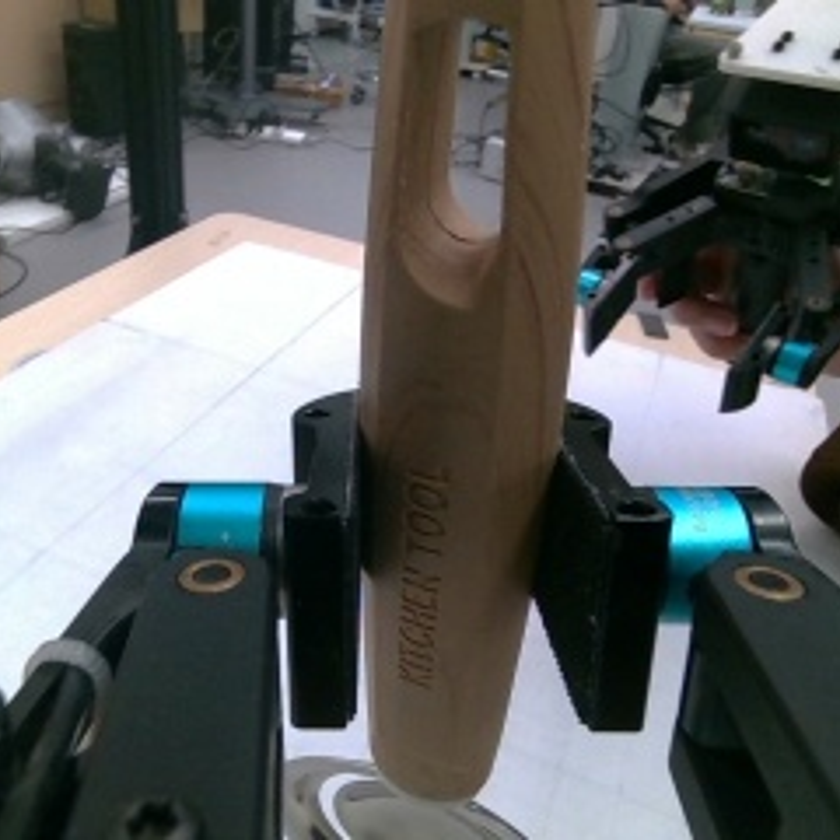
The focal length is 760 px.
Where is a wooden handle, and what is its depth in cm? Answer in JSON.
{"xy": [467, 330], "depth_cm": 8.0}
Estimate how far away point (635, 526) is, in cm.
7.4
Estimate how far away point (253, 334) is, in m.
0.562
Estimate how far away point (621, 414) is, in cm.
52.2
